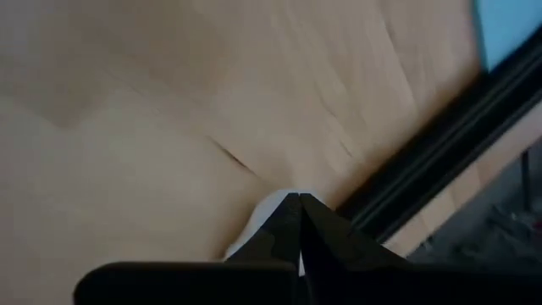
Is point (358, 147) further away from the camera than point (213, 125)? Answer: Yes
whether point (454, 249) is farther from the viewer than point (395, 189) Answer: Yes
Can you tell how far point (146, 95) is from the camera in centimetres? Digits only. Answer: 14.2
